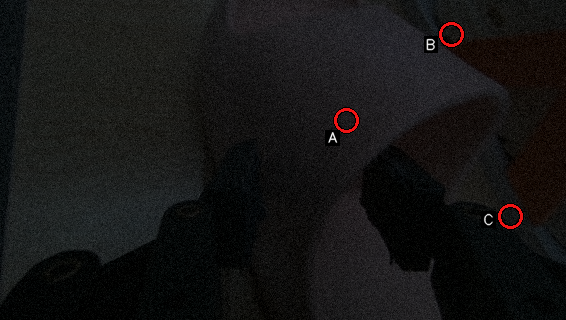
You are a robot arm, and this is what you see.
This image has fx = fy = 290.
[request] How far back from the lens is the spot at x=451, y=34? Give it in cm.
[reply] 22.4
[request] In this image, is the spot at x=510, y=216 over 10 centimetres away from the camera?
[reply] yep
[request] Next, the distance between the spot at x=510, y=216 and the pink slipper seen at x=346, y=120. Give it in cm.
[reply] 17.8
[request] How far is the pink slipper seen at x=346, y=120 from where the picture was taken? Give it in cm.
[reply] 8.8
